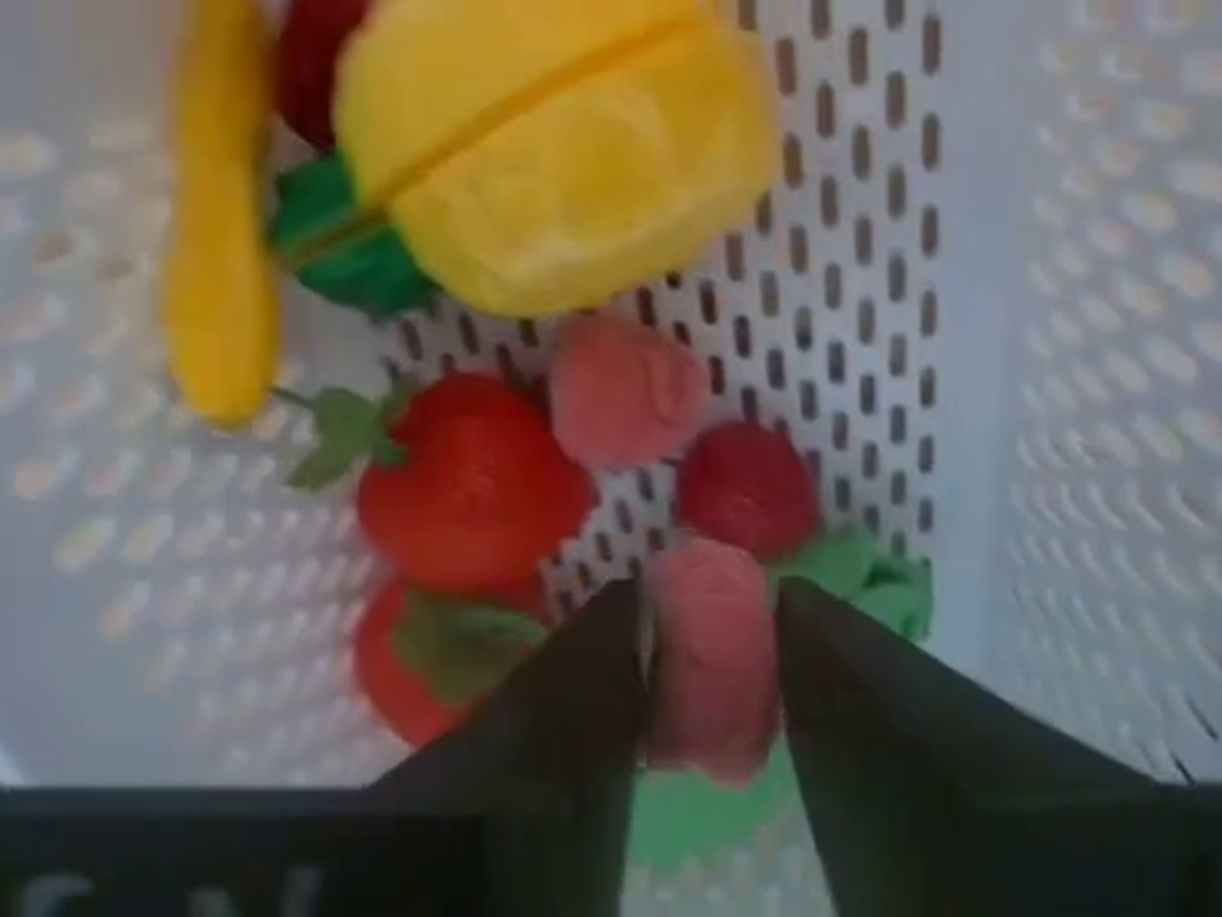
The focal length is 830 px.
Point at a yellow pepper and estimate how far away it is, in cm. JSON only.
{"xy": [558, 123], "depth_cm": 9.6}
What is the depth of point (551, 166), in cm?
9.8
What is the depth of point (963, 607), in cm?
17.5
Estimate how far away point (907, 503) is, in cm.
16.7
